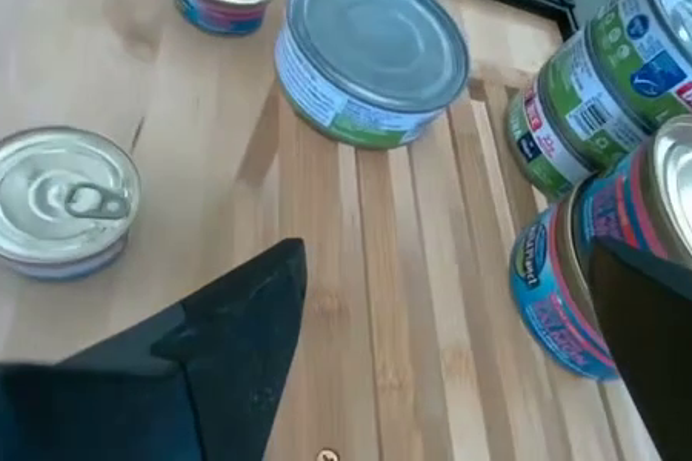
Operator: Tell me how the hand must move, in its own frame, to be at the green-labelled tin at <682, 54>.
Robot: right by 9.8 centimetres, up by 3.6 centimetres, forward by 9.6 centimetres
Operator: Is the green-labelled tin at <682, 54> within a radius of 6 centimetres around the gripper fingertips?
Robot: no
